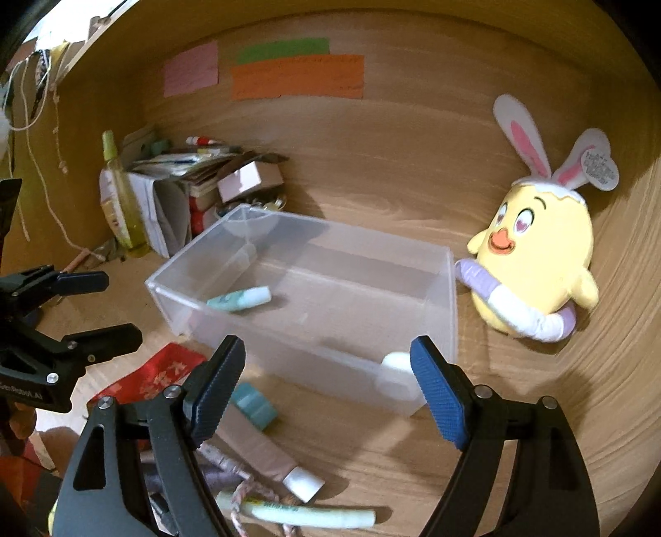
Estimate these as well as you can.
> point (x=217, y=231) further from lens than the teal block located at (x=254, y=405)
Yes.
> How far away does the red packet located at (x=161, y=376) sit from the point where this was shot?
18 cm.
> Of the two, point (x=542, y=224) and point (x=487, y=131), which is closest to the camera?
Point (x=542, y=224).
